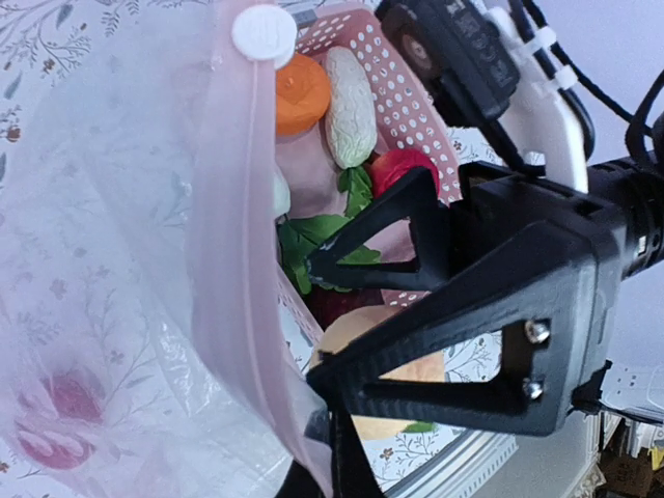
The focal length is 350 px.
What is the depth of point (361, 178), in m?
0.334
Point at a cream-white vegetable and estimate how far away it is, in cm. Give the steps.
Position in the image: (351, 132)
Endpoints: (329, 107), (374, 107)
Apparent size = 374 − 329 = 45 px
Real size ≈ 4.2 cm
Depth = focal length × real size ÷ apparent size = 350 × 4.2 ÷ 45 = 32.7 cm
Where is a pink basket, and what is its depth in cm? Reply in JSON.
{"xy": [407, 116], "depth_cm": 33.4}
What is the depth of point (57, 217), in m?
0.244
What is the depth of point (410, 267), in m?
0.184
